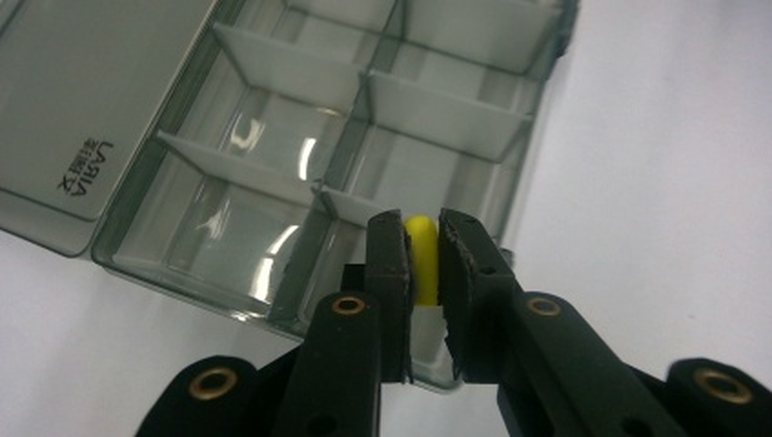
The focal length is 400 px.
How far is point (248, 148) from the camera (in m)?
0.18
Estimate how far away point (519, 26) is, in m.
0.17
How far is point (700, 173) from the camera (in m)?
0.18
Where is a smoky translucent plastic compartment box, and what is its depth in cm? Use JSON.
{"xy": [317, 117], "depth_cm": 18.8}
